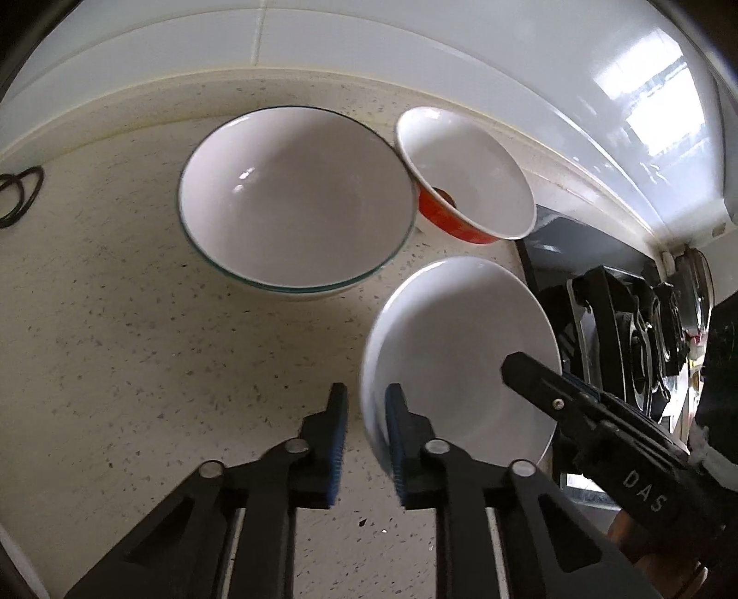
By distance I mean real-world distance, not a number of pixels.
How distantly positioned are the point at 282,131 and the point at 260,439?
0.162 m

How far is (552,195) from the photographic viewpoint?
301 millimetres

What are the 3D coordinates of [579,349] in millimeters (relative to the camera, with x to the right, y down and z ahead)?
(209, 33, 219)

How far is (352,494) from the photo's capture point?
0.137 meters

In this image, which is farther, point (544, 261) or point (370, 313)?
point (544, 261)

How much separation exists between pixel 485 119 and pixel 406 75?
102 millimetres

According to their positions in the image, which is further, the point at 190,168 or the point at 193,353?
the point at 193,353

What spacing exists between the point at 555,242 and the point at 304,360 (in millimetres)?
290

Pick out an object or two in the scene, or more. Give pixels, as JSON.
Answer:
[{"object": "red bowl", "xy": [466, 175]}, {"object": "dark-rimmed bowl", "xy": [295, 203]}]

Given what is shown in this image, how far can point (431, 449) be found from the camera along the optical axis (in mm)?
73

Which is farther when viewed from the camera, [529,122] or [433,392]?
[529,122]

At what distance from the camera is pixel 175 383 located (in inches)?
4.83

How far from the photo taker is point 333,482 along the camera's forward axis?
0.220ft

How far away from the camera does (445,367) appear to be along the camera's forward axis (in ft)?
0.478

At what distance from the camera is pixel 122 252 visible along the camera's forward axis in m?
0.125

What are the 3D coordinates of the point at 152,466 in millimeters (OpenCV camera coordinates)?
(-114, 82, 106)

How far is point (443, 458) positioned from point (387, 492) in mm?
99

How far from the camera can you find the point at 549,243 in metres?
0.253
